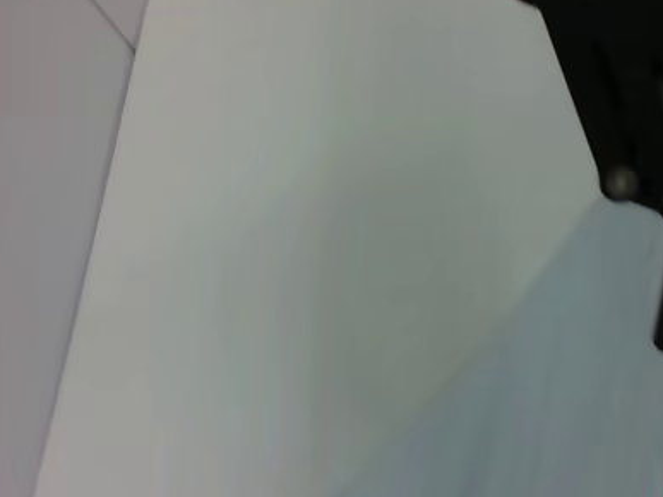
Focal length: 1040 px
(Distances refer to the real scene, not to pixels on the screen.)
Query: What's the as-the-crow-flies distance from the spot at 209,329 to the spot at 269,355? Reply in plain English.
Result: Approximately 40mm.
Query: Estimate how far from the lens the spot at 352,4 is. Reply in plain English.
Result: 559mm from the camera.
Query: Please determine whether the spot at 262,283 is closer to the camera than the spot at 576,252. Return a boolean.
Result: False
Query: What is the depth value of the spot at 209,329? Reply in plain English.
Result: 469mm, roughly.
